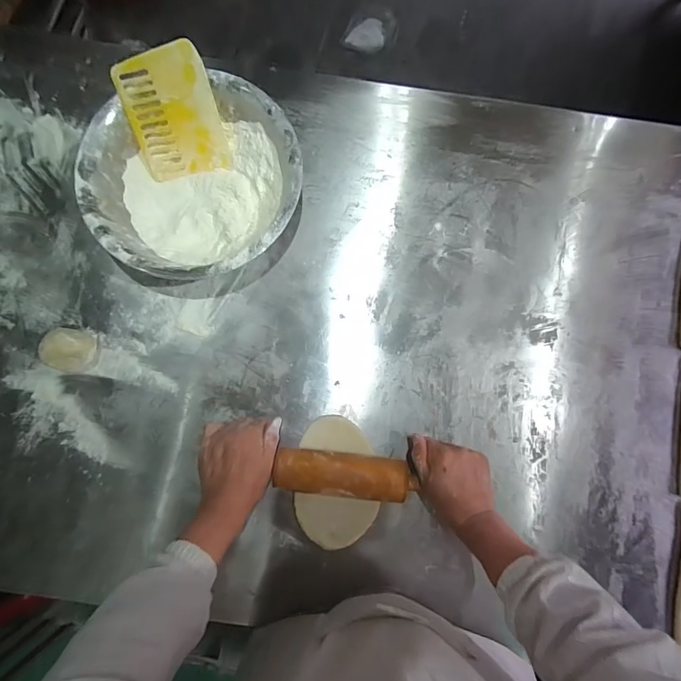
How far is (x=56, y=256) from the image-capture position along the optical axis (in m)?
0.596

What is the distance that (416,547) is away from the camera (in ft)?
1.819

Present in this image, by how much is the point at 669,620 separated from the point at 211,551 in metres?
0.609

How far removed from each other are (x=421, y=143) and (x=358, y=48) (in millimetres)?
1213

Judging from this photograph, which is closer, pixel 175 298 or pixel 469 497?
pixel 469 497

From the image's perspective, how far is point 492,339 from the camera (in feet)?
1.935

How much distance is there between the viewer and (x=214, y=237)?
0.590 metres

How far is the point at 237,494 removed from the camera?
480 millimetres

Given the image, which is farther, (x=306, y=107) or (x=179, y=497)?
(x=306, y=107)

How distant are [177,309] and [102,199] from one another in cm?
17.1

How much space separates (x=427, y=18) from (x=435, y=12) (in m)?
0.042

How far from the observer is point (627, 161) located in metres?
0.637

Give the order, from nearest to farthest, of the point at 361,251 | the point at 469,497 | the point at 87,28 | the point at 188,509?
the point at 469,497 → the point at 188,509 → the point at 361,251 → the point at 87,28

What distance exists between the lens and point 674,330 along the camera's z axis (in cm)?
60.4

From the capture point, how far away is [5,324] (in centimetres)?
58.2

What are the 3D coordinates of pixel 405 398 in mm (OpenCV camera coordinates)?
(93, 83, 580)

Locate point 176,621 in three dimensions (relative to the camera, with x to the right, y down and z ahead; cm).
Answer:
(-15.0, 25.7, 37.8)

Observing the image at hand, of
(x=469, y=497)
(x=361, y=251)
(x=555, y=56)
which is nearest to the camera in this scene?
(x=469, y=497)

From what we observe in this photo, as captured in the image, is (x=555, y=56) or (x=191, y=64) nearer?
(x=191, y=64)

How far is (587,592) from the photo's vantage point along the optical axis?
361 mm

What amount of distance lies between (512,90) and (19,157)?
167.6 centimetres

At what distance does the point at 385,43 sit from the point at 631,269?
1396 millimetres

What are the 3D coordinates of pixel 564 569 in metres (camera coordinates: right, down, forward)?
(0.214, 0.219, 0.390)
